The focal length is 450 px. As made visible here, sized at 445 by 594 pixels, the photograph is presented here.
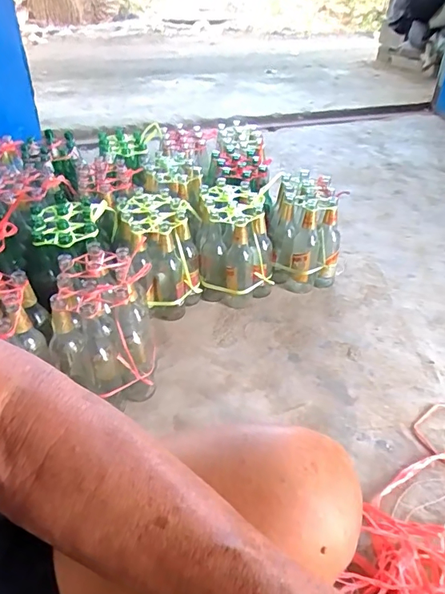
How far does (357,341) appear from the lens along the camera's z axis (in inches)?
44.16

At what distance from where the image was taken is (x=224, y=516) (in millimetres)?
227

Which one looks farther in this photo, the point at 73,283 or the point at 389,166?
the point at 389,166

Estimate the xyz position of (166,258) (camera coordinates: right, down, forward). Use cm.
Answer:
(-14.1, -9.5, 111.1)

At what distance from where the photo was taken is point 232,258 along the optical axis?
1.138m

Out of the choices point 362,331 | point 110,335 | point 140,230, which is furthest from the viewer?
point 362,331

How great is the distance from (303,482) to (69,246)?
0.851 m

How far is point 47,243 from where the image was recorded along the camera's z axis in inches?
39.15

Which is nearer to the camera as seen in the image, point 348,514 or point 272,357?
point 348,514

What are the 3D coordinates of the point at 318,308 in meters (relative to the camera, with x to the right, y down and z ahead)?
(0.259, 0.031, 1.198)

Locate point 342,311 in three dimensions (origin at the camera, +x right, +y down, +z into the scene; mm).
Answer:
(330, 38, 1224)

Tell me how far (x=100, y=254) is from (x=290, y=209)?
521mm

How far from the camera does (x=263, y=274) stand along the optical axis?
46.59 inches

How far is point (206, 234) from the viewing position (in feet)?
3.822

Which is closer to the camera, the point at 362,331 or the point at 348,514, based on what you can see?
the point at 348,514

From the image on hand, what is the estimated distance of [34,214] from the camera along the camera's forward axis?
109.5cm

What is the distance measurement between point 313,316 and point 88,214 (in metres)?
0.625

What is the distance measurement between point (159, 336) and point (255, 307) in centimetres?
27.7

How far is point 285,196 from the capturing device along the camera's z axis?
3.812 feet

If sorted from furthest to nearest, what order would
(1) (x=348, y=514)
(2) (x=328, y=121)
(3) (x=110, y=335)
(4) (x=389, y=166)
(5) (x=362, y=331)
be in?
(2) (x=328, y=121) → (4) (x=389, y=166) → (5) (x=362, y=331) → (3) (x=110, y=335) → (1) (x=348, y=514)

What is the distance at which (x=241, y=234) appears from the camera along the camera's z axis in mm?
1070

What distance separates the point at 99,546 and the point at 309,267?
105.7 centimetres

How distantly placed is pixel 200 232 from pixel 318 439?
0.966m
